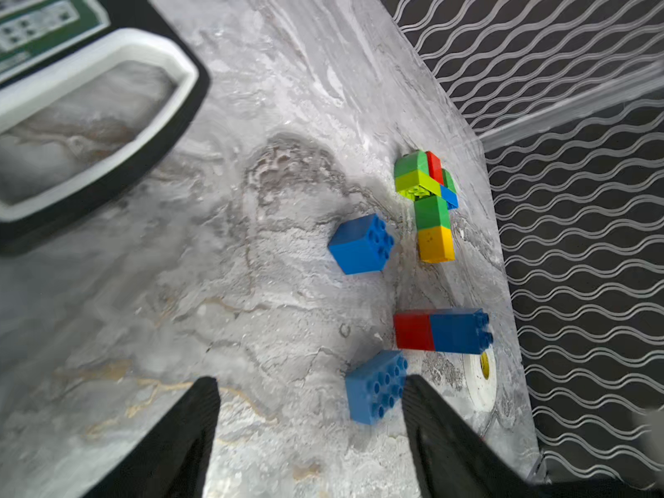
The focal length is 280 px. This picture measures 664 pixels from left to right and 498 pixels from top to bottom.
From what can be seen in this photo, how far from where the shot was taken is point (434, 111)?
20.90 inches

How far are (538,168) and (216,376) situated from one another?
0.902 metres

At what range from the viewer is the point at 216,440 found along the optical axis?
0.146 meters

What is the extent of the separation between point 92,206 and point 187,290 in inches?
2.26

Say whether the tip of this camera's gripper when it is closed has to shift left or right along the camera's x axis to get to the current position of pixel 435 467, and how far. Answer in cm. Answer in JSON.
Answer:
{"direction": "right", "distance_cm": 3.5}

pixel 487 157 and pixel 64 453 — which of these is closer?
pixel 64 453

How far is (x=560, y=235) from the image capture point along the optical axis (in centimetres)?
71.6

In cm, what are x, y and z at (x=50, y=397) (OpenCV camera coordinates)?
(-10.8, 5.3, 10.1)

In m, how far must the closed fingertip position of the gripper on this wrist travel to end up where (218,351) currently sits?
0.080

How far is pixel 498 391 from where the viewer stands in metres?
0.517

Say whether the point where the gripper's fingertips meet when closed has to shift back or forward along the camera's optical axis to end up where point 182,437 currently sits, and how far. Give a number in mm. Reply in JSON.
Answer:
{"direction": "back", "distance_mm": 26}

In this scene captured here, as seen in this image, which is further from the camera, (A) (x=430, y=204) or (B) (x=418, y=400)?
(A) (x=430, y=204)

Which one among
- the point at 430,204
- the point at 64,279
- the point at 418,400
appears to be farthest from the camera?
the point at 430,204

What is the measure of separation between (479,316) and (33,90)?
0.310 m

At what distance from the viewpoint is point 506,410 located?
534 mm

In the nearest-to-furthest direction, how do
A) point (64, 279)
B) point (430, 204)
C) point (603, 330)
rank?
point (64, 279)
point (430, 204)
point (603, 330)

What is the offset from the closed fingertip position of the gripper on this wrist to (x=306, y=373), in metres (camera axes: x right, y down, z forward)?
(-0.012, 0.035, 0.102)

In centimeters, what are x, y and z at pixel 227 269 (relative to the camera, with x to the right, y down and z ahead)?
(-6.4, 1.1, 16.4)

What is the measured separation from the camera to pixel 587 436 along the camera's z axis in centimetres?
63.9

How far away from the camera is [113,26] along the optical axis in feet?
0.384

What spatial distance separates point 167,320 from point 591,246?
0.858 m

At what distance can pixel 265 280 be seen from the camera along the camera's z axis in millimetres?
184

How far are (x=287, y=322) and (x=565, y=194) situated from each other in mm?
818

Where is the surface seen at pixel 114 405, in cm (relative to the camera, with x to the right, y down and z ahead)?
(-9.4, 6.3, 11.6)

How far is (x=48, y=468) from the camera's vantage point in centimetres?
9.9

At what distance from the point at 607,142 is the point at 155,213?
0.932 metres

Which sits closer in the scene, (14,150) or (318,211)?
(14,150)
